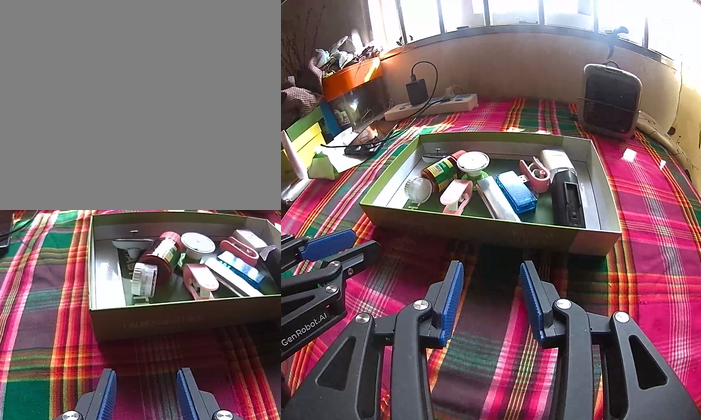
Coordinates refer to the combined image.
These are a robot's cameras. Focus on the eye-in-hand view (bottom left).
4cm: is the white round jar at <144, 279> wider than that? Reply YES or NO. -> NO
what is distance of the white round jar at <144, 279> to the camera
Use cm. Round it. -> 17
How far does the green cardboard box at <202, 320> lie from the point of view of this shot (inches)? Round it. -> 6
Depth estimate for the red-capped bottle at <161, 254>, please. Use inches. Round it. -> 7
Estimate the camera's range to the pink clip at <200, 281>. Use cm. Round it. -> 17
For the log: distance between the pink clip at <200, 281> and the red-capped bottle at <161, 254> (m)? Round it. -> 0.04
